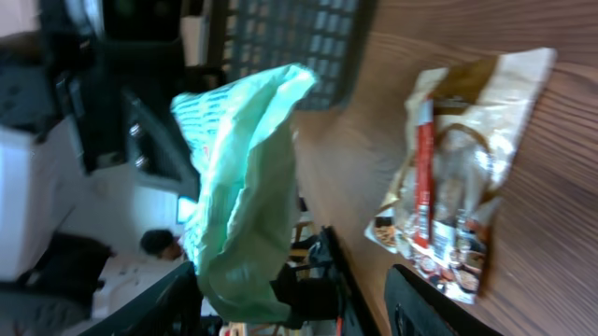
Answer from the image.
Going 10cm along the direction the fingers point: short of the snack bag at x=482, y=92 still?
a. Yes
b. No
a.
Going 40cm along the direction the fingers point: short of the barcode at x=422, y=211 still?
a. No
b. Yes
a.
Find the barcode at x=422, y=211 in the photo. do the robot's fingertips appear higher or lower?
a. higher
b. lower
b.
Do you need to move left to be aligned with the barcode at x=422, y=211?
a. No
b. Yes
a.
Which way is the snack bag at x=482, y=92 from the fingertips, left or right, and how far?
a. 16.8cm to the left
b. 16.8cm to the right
b.
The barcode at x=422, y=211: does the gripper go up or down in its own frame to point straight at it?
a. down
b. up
a.
